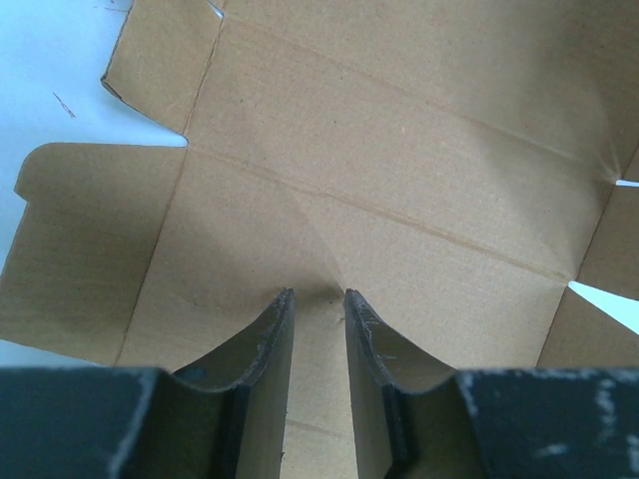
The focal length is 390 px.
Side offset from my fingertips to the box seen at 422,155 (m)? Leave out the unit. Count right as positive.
0.041
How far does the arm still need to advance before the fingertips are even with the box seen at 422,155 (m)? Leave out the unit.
0.043
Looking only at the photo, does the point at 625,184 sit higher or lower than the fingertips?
higher
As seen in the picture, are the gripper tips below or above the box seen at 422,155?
below
